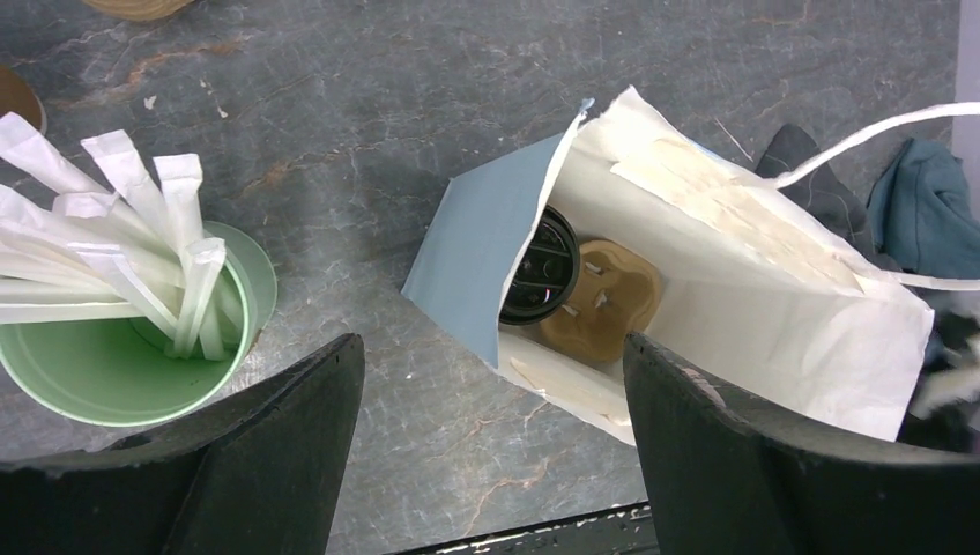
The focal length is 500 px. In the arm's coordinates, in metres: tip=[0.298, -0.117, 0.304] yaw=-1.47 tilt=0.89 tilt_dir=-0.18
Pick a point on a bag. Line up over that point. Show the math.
Bag: at (804, 324)
Going straight down, the gripper lands at: (382, 289)
Error right in the image ~ 0.222 m
Error up in the image ~ -0.013 m
Image right, in the arm's axes = (cos(yaw), sin(yaw)) = (cos(-1.47), sin(-1.47)) = (0.101, -0.995)
Image up, in the arm's axes = (-sin(yaw), cos(yaw)) = (0.995, 0.101)
Move = error right * image right + error up * image up = 0.222 * (0.101, -0.995) + (-0.013) * (0.995, 0.101) = (0.009, -0.222) m
Goal = tip + move = (0.298, -0.117) + (0.009, -0.222) = (0.307, -0.339) m
Distance to move = sqrt(0.009**2 + (-0.222)**2) = 0.222 m
Lined up already (within 0.02 m)? 0.222 >= 0.02, so no
